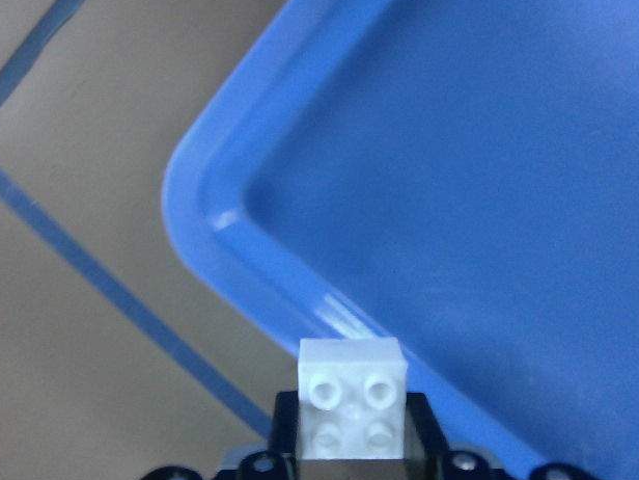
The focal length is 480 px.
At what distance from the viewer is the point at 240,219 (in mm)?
214

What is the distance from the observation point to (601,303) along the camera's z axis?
21.0 cm

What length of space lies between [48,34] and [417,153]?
17.2cm

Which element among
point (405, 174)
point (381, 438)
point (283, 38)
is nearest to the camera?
point (381, 438)

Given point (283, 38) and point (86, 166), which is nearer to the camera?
point (283, 38)

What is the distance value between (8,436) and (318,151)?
208 millimetres

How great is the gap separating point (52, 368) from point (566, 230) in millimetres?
246

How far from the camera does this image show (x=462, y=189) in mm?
209

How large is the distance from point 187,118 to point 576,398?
214mm

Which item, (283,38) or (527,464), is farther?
(527,464)

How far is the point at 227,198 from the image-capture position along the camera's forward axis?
0.207 m

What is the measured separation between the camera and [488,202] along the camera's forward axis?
0.209 metres

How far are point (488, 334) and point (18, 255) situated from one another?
0.723ft

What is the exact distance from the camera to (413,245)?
0.212 m

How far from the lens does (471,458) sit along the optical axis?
0.111 meters

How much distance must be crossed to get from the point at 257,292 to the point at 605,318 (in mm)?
152

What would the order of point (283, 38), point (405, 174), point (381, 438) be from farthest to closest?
point (405, 174), point (283, 38), point (381, 438)

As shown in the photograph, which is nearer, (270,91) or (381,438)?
(381,438)

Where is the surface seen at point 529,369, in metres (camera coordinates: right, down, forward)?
(0.094, 0.058, 0.215)

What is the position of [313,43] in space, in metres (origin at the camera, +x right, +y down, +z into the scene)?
(-0.002, -0.075, 0.183)

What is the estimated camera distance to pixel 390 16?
0.665 ft

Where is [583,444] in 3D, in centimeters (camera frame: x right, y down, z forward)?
(12.0, 9.3, 21.8)

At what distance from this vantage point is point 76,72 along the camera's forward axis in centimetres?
21.5
